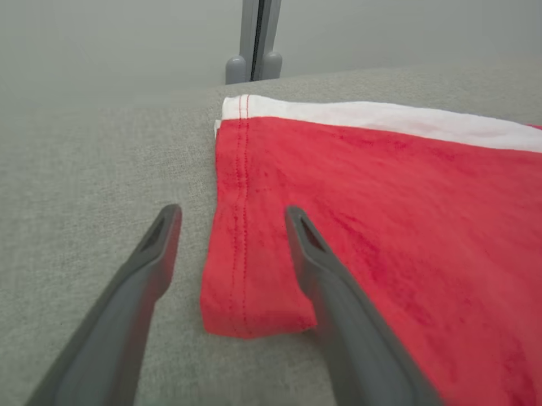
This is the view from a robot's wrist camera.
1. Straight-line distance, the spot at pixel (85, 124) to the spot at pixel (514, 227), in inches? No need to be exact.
About 11 inches apart.
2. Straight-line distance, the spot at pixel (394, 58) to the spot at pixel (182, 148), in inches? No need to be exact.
About 25 inches apart.
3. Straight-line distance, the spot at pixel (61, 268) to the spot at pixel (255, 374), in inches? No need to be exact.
About 4 inches apart.
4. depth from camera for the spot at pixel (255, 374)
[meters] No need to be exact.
That's 0.11 meters.
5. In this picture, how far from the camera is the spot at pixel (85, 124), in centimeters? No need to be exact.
I'd estimate 18 centimeters.
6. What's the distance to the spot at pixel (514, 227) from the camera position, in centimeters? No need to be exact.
The camera is 15 centimeters from the spot at pixel (514, 227).
